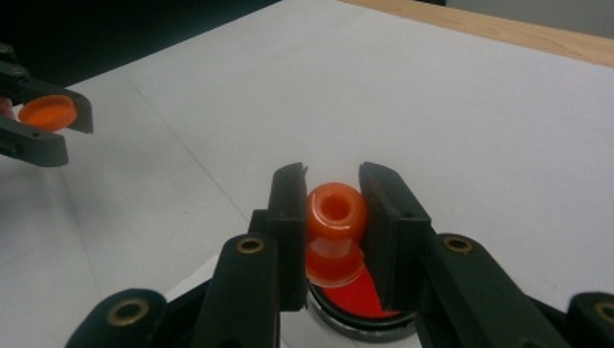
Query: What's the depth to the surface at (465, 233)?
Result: around 18.4 cm
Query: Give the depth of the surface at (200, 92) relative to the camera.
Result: around 34.1 cm
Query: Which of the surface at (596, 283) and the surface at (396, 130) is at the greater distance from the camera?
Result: the surface at (396, 130)
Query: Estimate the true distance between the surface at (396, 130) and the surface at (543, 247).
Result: around 12.1 cm
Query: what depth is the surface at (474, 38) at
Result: around 34.1 cm
